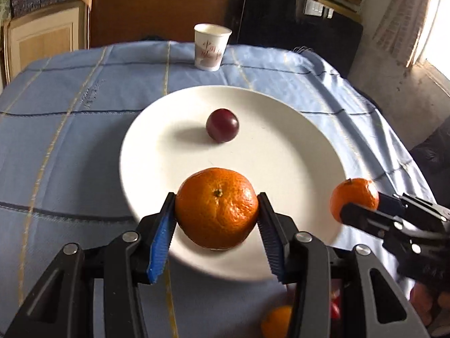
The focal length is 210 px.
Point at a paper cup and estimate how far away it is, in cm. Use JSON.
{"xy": [211, 36], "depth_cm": 34.2}
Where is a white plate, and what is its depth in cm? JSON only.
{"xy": [287, 159], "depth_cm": 25.8}
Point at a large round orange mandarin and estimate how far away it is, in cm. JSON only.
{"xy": [216, 203], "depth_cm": 9.7}
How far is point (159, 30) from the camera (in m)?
1.00
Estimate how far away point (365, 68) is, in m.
1.20
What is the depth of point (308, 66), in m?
0.52
